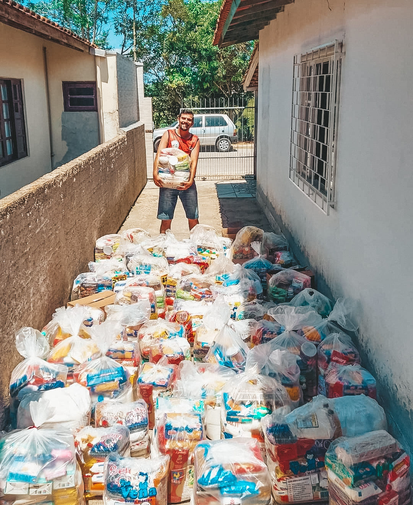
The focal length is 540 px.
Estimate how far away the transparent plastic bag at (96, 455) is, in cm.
287.3
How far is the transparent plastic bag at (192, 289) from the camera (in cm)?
496.9
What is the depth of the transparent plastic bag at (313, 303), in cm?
437.1
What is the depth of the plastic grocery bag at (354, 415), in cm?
290.0
